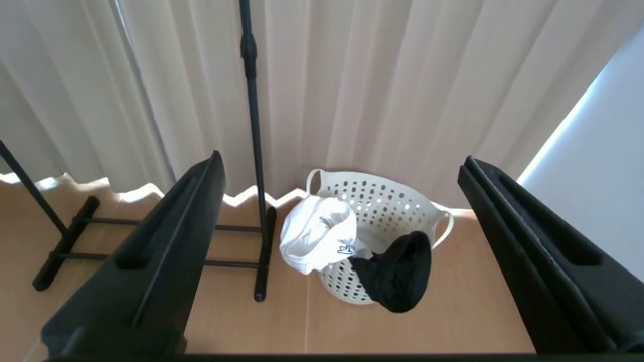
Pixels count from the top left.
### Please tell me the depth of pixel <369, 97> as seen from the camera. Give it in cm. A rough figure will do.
113 cm.

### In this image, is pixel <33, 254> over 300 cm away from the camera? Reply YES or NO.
NO.

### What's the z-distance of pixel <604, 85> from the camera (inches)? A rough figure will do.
40 in.

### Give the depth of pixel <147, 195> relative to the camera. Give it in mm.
1490 mm.

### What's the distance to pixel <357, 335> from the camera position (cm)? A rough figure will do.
113 cm.

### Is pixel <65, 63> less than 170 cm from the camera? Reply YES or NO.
YES.

